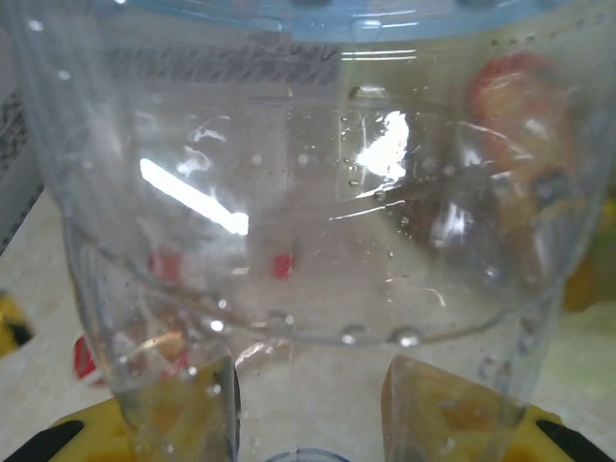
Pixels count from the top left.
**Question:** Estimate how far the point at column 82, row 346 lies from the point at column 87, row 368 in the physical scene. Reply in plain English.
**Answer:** Roughly 1.1 inches.

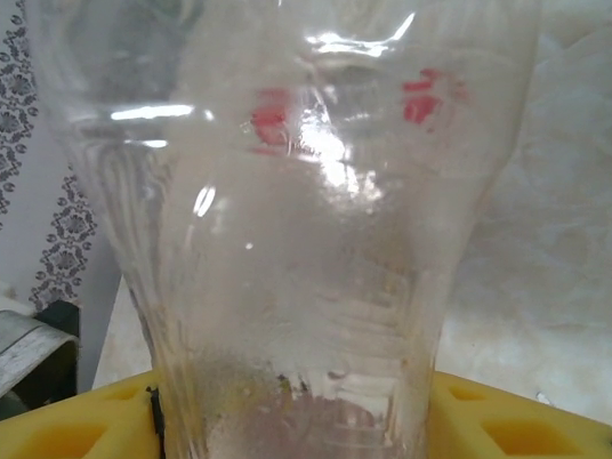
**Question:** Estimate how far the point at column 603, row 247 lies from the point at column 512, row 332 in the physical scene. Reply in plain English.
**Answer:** Roughly 3.1 inches.

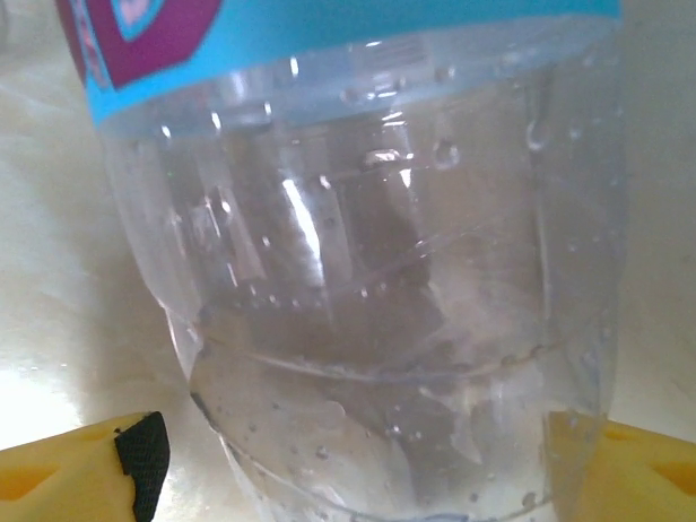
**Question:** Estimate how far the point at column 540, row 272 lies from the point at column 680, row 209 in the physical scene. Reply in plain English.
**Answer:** Roughly 2.2 inches.

